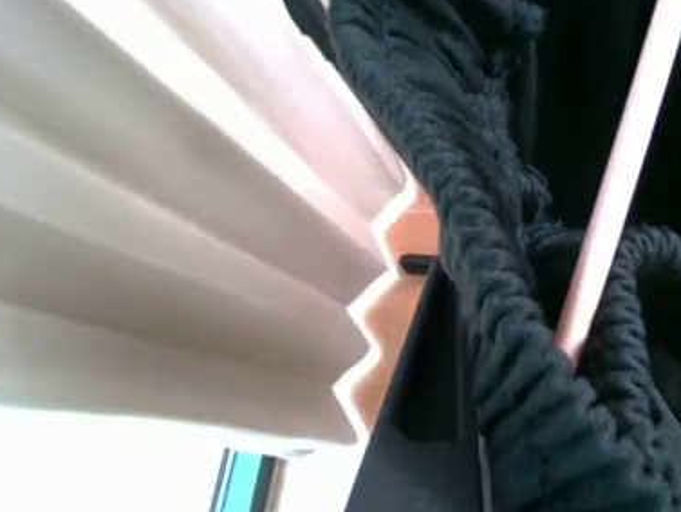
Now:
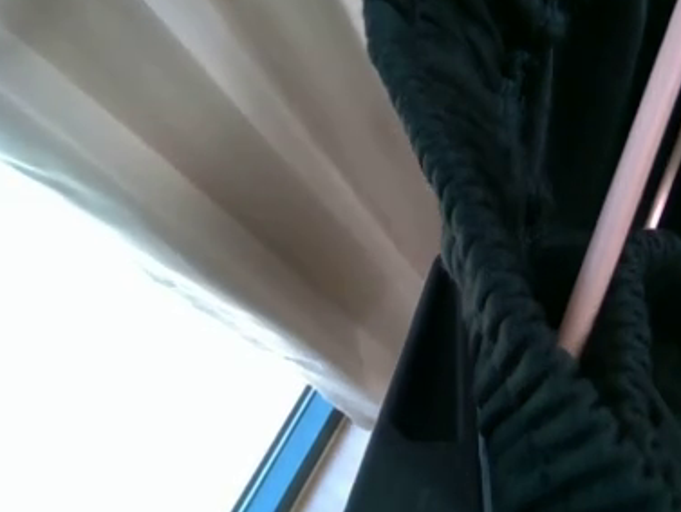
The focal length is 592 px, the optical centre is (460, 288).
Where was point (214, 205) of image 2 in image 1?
[18, 312]
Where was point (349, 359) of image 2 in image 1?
[255, 410]
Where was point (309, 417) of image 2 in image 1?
[241, 464]
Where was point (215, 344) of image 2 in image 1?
[105, 436]
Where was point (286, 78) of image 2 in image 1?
[53, 135]
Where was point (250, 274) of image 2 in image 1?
[95, 373]
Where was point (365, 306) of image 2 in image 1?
[255, 347]
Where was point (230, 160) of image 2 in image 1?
[13, 256]
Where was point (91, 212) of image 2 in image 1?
out of view
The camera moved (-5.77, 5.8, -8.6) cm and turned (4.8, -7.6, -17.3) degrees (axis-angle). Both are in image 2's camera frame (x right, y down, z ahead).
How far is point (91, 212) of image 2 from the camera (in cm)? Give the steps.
Same point in image 1: out of view, so can't triangulate
Depth ≈ 57.9 cm
